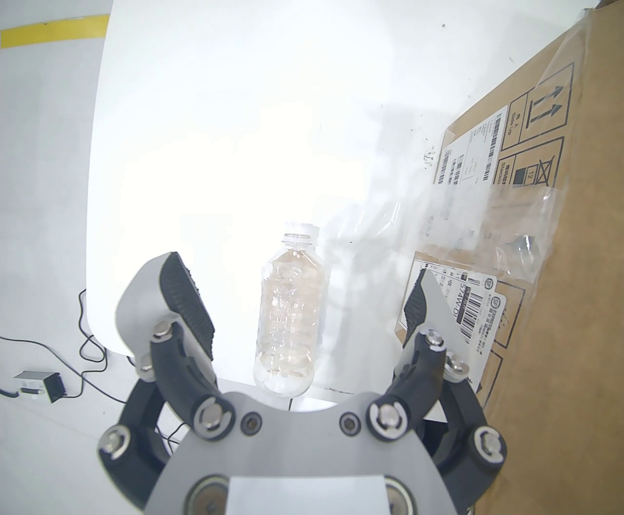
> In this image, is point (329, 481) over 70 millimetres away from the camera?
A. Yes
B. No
B.
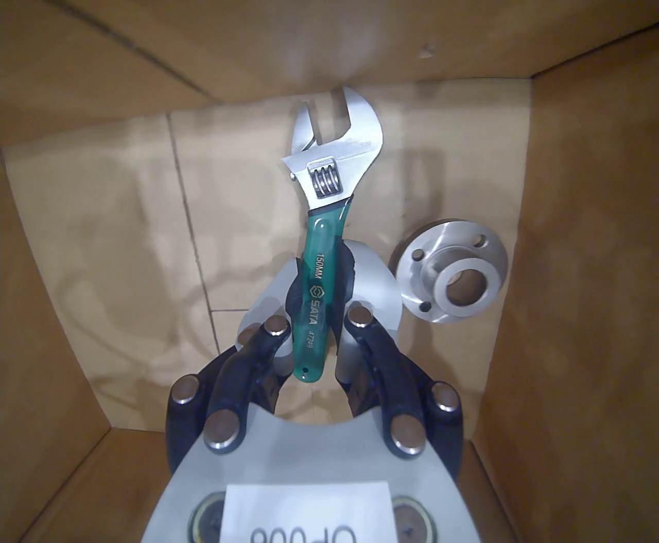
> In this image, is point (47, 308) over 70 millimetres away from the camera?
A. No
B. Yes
B.
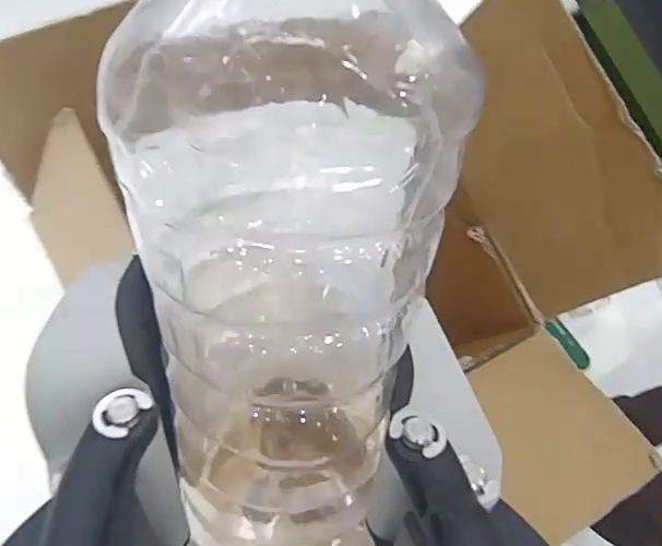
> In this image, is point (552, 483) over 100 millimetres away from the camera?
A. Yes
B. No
A.
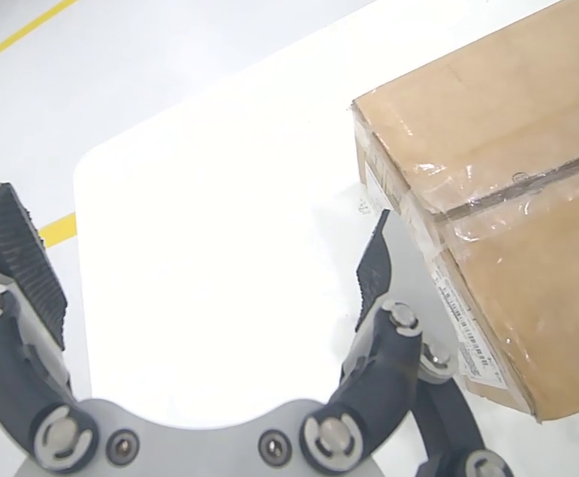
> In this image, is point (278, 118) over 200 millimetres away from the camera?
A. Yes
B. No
A.
